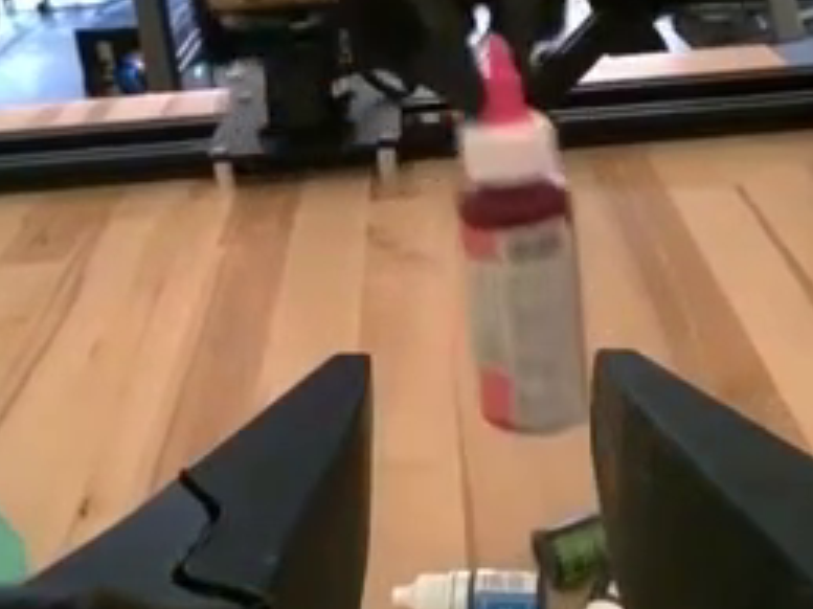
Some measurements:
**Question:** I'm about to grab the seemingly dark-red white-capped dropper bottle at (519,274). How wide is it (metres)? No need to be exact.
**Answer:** 0.03 meters

